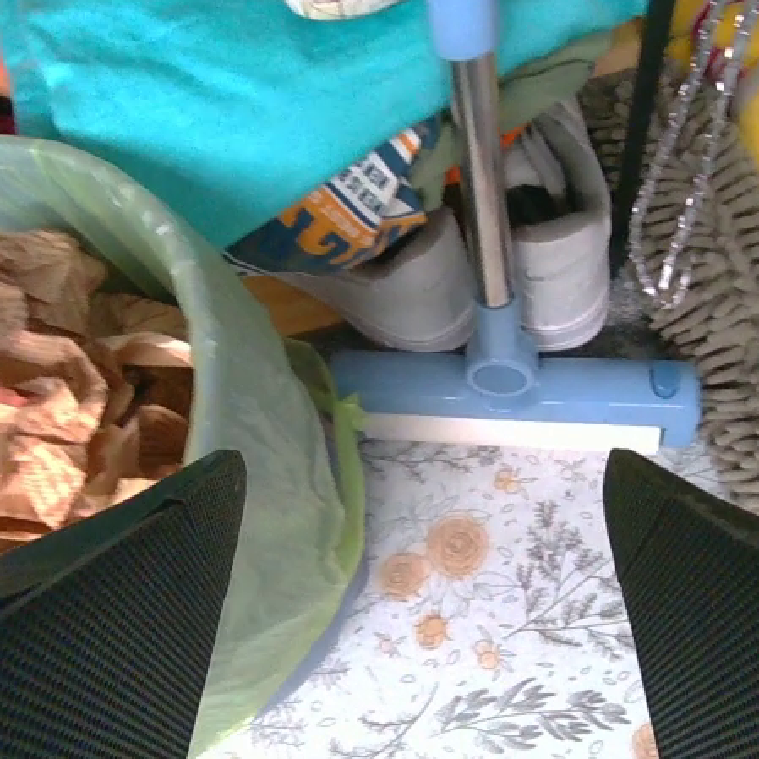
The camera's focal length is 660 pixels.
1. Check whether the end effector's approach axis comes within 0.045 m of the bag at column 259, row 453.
No
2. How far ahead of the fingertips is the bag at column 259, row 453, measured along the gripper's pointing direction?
3.6 cm
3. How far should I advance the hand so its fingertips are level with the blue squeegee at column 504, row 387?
16.0 cm
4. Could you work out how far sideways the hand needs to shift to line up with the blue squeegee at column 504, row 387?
4.8 cm to the right
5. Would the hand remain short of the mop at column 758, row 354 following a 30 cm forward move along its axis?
No
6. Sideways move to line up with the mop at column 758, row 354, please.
19.4 cm to the right
